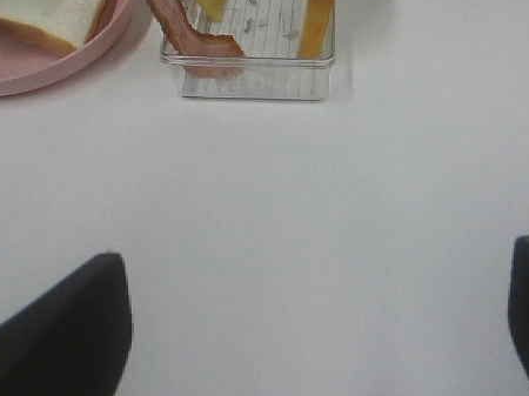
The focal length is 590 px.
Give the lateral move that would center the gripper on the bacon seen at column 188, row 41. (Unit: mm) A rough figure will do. left 88 millimeters
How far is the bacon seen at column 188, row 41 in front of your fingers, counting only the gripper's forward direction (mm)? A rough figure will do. 353 millimeters
